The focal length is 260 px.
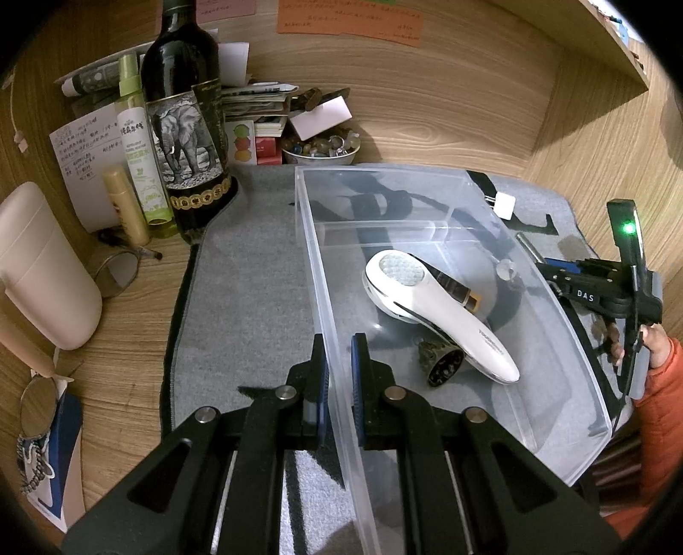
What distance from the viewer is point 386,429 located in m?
0.066

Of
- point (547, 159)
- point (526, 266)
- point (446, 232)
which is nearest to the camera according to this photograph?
point (526, 266)

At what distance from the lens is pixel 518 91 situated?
0.314 meters

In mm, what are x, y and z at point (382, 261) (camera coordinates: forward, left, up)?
(188, -29, 11)

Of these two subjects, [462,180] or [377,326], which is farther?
[462,180]

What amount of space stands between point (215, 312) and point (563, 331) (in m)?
0.255

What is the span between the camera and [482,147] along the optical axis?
41.2 cm

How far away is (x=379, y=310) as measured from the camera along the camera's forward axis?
20.4cm

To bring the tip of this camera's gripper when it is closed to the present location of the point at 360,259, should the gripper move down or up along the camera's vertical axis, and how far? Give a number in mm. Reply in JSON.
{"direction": "up", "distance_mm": 49}

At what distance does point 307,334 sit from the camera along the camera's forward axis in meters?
0.187

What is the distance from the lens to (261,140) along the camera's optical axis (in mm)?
255

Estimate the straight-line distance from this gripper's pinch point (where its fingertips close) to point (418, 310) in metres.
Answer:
0.068

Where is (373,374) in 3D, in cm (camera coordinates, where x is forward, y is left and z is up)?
(8.9, -1.1, -3.5)

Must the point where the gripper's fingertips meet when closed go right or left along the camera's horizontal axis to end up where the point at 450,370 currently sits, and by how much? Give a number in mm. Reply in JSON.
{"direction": "right", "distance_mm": 74}

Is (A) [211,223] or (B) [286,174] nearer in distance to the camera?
(A) [211,223]

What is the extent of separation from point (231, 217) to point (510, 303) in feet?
0.899

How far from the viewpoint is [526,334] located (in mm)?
177

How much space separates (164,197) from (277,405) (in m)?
0.254

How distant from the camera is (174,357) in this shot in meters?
0.161

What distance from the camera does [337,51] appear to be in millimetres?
265

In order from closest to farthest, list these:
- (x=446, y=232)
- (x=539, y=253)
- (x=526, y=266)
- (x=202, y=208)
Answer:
(x=526, y=266)
(x=202, y=208)
(x=446, y=232)
(x=539, y=253)

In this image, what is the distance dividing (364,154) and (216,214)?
0.903 ft

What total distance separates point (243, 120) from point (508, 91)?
1.479 feet

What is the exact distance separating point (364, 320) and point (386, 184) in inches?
4.48

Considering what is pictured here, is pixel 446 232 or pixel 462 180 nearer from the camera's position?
pixel 462 180

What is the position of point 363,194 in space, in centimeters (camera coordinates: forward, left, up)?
(21.6, -1.8, 6.9)

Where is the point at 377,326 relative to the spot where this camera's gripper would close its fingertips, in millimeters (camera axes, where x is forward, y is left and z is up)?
(64, -27, -4)
